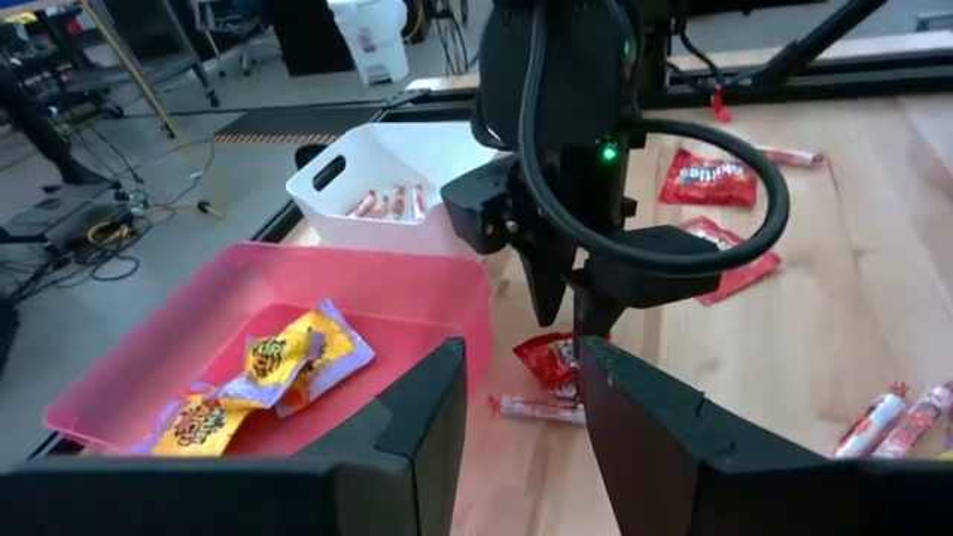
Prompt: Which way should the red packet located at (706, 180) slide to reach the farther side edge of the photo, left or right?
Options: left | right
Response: left

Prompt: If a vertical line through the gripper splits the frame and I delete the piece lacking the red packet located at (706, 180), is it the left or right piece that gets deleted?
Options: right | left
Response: left

